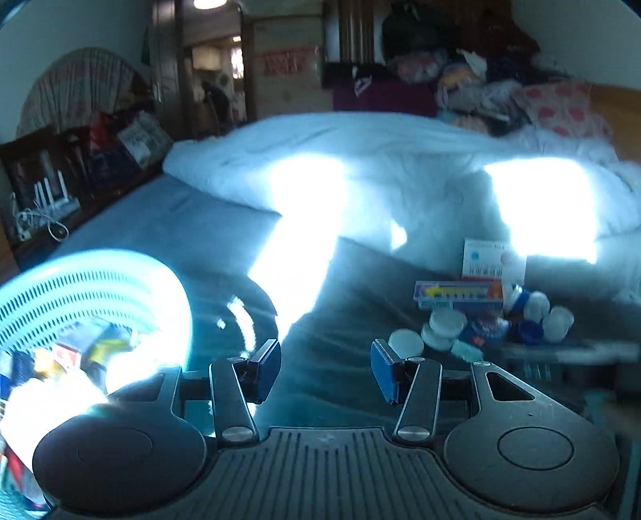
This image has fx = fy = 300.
[request] For this image, determine the depth of point [361, 406].
[A] 15 cm
[B] 27 cm
[reply] B
[request] Does point [430, 85] appear closer to the camera than point [260, 289] in this picture?
[A] No
[B] Yes
[reply] A
[request] From where this photo was taken, how far away is point [147, 164]?
[A] 53 cm
[B] 289 cm
[C] 164 cm
[D] 94 cm
[reply] C
[request] Which of these two is further from the camera: point [316, 367], point [436, 292]?
[A] point [436, 292]
[B] point [316, 367]
[reply] A
